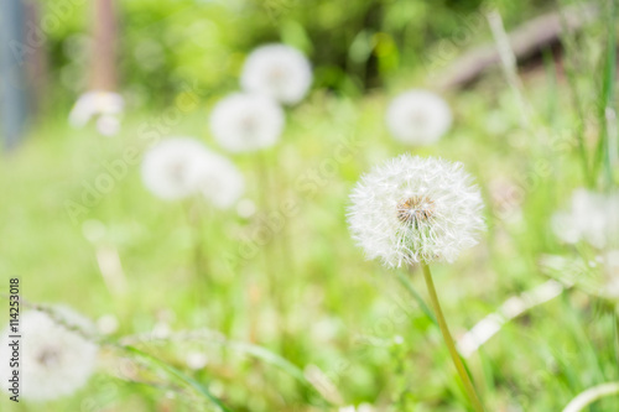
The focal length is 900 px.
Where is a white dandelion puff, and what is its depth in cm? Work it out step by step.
Pixel: (415, 210)
Opposite edges: (348, 217), (482, 206)
Size in pixels = √((482 − 348)² + (217 − 206)²) = 134 px
True size ≈ 4.5 cm
Distance from the camera = focal length × true size ÷ size in pixels = 900 × 4.5 ÷ 134 = 30.2 cm
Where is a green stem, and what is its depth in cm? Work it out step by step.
Pixel: (451, 340)
Opposite edges: (421, 264), (478, 411)
Size in pixels = √((478 − 421)² + (411 − 264)²) = 158 px
True size ≈ 5.2 cm
Distance from the camera = focal length × true size ÷ size in pixels = 900 × 5.2 ÷ 158 = 29.6 cm
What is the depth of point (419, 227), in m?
0.295
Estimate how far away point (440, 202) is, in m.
0.300
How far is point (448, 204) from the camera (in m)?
0.303
